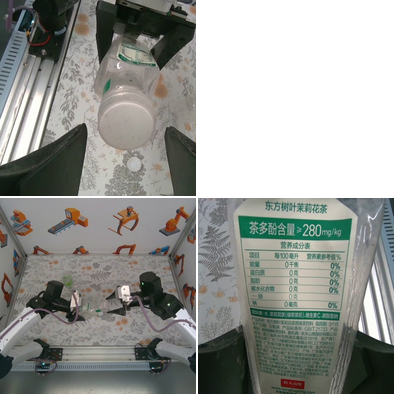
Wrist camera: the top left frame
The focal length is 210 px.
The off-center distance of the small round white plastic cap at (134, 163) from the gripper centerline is 0.6 inches to the right.
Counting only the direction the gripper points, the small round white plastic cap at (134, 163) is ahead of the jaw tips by 4.5 inches.
